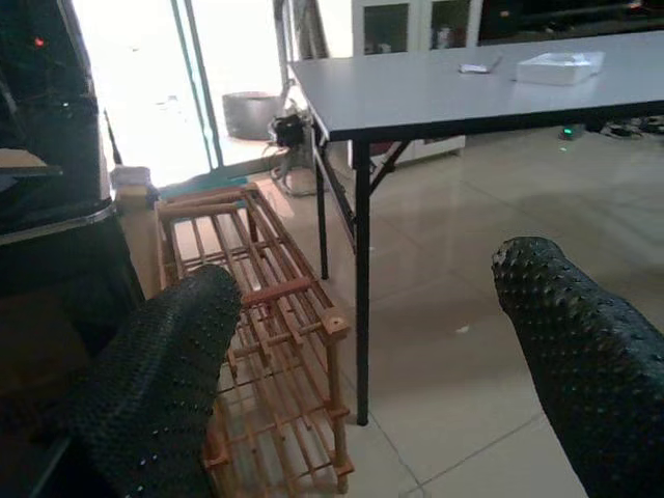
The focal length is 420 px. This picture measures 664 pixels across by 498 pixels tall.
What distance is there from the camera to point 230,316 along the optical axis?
9.7 centimetres

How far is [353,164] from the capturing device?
670mm

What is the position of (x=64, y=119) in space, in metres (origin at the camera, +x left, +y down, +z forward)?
(0.489, -0.227, 0.749)

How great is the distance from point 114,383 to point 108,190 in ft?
1.61

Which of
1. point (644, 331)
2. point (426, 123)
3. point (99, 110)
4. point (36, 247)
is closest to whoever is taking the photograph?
point (644, 331)

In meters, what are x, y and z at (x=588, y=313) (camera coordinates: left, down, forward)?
(-0.044, 0.012, 0.072)

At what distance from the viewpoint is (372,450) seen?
36.26 inches

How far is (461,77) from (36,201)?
0.78 m

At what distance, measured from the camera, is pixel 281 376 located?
41.93 inches

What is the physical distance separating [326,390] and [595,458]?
3.472ft

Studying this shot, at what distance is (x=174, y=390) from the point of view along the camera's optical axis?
0.07 metres

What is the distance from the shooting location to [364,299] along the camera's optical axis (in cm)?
79.9

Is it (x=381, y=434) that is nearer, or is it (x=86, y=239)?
(x=86, y=239)

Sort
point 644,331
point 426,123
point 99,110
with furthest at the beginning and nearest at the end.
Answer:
point 99,110, point 426,123, point 644,331

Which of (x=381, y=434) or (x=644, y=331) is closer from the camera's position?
(x=644, y=331)

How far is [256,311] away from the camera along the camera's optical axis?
693mm

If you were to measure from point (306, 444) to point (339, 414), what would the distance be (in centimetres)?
28.2

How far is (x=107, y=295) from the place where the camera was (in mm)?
480

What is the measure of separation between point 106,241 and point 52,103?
1.793ft

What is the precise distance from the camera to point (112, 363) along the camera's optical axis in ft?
0.20

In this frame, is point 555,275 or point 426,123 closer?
point 555,275

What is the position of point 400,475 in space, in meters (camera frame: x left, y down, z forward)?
(-0.135, 0.482, 0.874)
